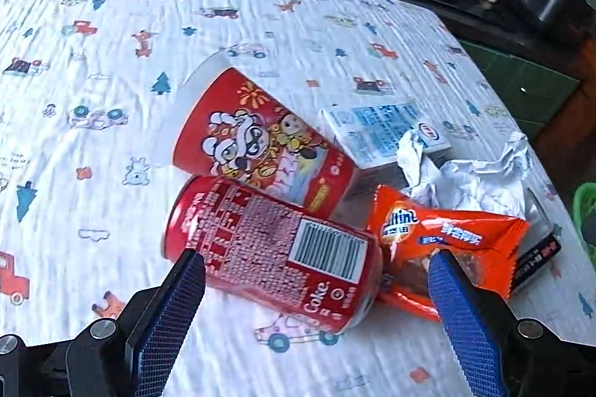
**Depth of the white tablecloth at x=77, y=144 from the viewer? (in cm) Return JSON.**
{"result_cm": 24.2}

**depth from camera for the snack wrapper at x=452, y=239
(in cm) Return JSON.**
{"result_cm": 20.8}

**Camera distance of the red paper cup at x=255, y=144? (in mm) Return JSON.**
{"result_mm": 213}

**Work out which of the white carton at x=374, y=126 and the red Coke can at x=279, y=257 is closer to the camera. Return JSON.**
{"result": "red Coke can"}

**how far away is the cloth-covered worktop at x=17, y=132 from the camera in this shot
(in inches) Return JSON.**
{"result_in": 8.9}

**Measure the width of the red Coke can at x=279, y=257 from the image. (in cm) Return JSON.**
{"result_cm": 5.5}

